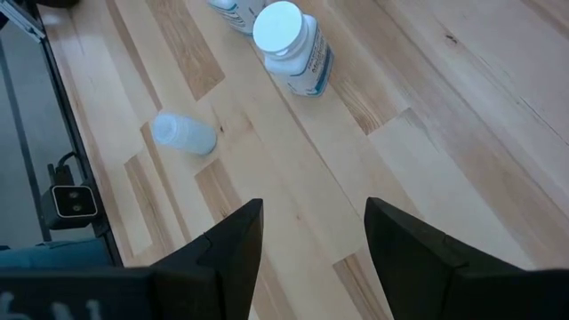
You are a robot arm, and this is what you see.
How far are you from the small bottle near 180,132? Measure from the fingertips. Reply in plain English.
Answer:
My estimate: 8.0in.
